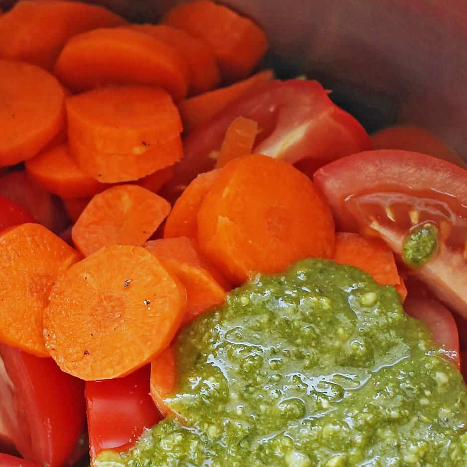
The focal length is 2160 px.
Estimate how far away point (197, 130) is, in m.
0.532
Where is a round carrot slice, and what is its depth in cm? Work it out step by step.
Location: (111, 312)
Edges: (53, 357), (168, 271)
Apparent size = √((168 - 53)² + (357 - 271)²) = 144 px
Real size ≈ 3.3 cm
Depth = focal length × real size / apparent size = 2160 × 3.3 / 144 = 49.5 cm
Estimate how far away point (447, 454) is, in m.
0.466
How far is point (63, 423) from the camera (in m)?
0.502
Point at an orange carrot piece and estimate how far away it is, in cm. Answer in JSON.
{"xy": [38, 29], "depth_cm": 53.7}
